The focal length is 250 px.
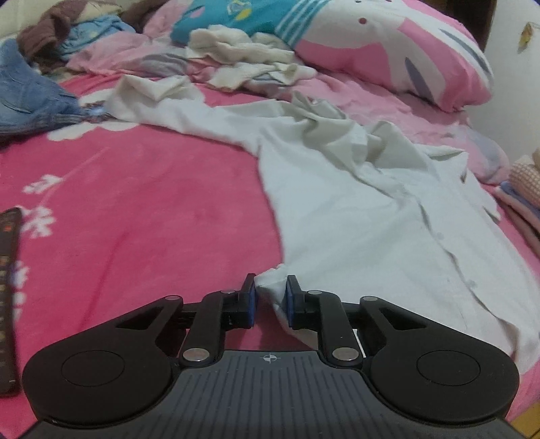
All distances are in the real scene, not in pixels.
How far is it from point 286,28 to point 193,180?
592 millimetres

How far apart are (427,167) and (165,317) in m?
0.476

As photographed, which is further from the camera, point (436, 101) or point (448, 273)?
point (436, 101)

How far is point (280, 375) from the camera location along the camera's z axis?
55 mm

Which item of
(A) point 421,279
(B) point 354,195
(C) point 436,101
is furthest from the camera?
(C) point 436,101

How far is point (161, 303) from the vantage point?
0.089 m

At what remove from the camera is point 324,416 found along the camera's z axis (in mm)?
41

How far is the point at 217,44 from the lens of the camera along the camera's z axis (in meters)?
0.494

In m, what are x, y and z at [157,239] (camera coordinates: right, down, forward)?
(-0.084, 0.014, 0.173)

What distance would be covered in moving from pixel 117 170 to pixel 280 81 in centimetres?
42.2

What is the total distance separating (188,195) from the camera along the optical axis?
0.220 m

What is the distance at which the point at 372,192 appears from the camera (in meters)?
0.295

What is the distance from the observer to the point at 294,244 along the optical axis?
0.662 ft

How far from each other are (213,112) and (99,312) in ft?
1.126

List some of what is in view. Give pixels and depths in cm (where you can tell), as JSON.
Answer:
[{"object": "pink blanket", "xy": [134, 203], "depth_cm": 19.4}, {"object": "button-front shirt", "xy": [354, 203], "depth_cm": 26.8}, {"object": "blue garment", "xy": [30, 97]}]

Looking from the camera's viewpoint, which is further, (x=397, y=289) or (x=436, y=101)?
(x=436, y=101)

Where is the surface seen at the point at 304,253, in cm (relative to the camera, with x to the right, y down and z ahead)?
(2.6, 2.5, 19.6)

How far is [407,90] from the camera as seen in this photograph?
0.593 metres
